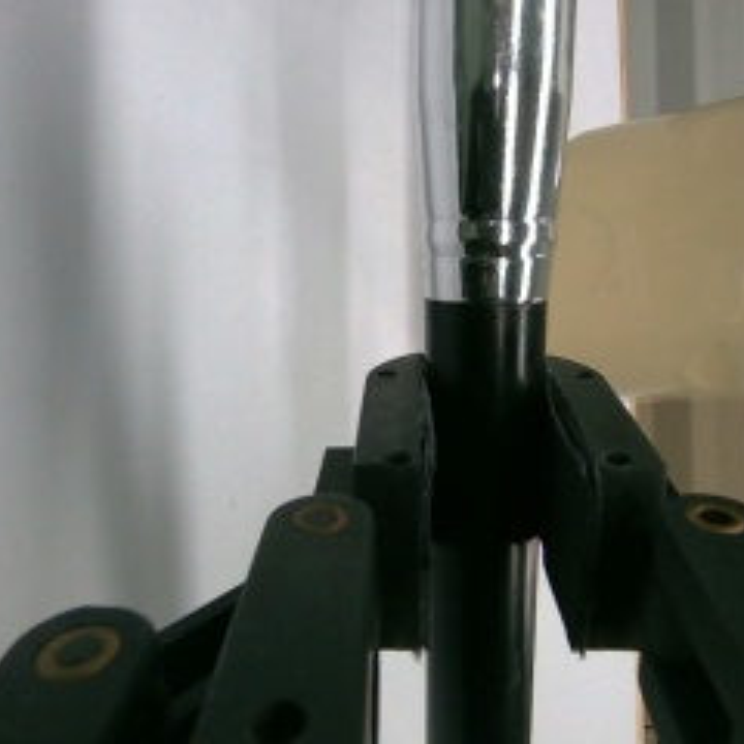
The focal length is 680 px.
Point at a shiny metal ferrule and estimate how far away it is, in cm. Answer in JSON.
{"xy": [494, 41], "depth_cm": 6.8}
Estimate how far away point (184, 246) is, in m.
0.134
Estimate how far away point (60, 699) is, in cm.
4.7
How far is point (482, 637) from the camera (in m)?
0.086
